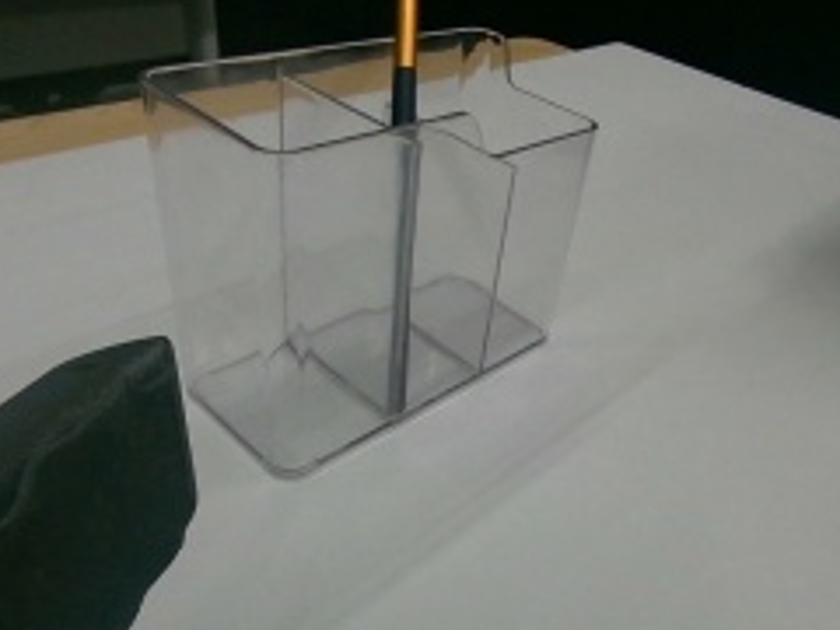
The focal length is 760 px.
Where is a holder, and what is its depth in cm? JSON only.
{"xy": [365, 236], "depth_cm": 19.6}
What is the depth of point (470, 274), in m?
0.24
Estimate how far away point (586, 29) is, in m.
1.26
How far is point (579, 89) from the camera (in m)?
0.57
